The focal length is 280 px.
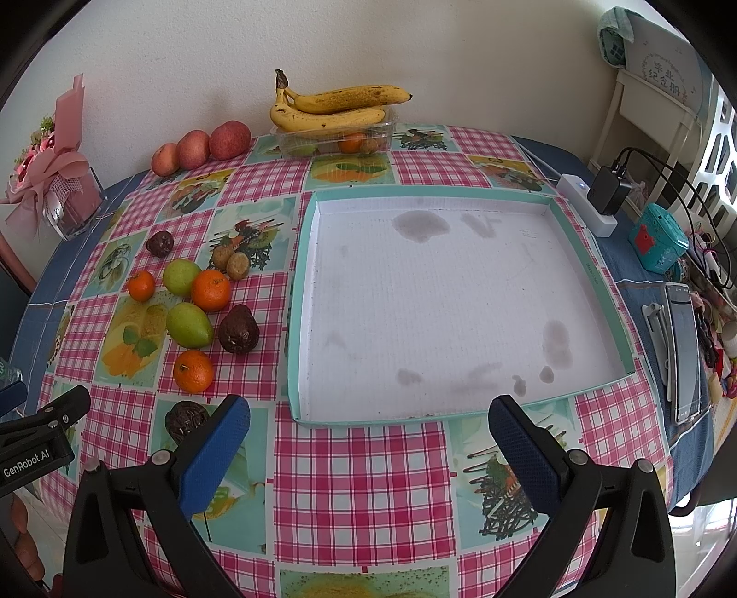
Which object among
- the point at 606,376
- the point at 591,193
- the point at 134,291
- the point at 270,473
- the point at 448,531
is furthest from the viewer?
the point at 591,193

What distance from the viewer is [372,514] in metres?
0.156

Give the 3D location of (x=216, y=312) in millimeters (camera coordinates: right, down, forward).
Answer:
(-144, -3, 244)

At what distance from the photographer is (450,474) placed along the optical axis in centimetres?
16.9

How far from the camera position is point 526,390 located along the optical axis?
0.645ft

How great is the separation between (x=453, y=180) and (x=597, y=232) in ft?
0.750

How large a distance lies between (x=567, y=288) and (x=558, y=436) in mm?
156

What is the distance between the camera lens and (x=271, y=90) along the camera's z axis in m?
0.384

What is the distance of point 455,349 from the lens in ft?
0.712

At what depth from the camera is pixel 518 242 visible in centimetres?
27.5

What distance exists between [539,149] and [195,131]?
0.680 meters

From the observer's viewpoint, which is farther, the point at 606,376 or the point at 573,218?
the point at 573,218

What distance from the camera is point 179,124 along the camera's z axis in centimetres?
39.8

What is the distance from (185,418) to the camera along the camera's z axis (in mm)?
161

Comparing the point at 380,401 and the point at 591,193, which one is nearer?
the point at 380,401

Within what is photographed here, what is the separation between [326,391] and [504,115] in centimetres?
60.4

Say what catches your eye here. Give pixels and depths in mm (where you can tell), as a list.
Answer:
- shallow teal-rimmed tray (298, 295): 217 mm
- power strip (584, 204): 301 mm
- clear plastic punnet (334, 138)

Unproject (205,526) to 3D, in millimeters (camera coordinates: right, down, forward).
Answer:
(-122, 160, 143)
